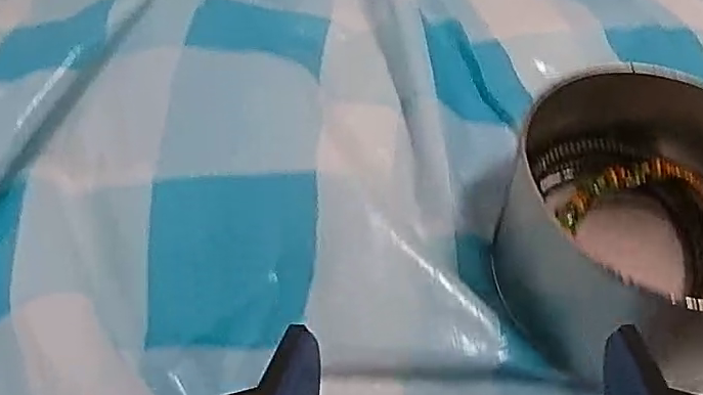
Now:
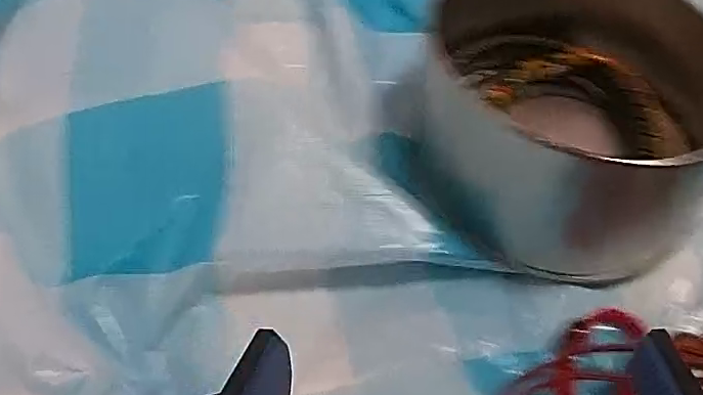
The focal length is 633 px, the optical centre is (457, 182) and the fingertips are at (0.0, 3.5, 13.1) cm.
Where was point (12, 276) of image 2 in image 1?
[91, 337]
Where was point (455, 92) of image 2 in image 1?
[536, 196]
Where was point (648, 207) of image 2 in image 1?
out of view
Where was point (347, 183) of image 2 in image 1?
[424, 283]
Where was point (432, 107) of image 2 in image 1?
[512, 210]
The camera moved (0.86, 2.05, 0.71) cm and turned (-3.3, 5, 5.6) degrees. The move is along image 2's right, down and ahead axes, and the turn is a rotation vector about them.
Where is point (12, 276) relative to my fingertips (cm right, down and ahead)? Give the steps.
In image 1: (91, 337)
Lens distortion: too large to triangulate
Depth by eye ~ 13.7 cm
Right of the camera ~ -11.8 cm
Down from the camera ~ 2.5 cm
Offset = (right, down, depth) - fingertips = (-11.8, 2.5, 13.7) - (0.0, 3.5, 13.1) = (-11.8, -1.0, 0.6) cm
Between the fingers? no
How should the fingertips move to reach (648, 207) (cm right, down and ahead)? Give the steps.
In image 1: out of view, so can't triangulate
Depth by eye ~ 15.8 cm
Right of the camera = (x - centre x) * depth / focal length = (648 - 457) * 15.8 / 633 = 4.8 cm
Down from the camera = (y - centre y) * depth / focal length = (207 - 182) * 15.8 / 633 = 0.6 cm
Offset = (right, down, depth) - fingertips = (4.8, 0.6, 15.8) - (0.0, 3.5, 13.1) = (4.8, -2.9, 2.7) cm
Between the fingers? no
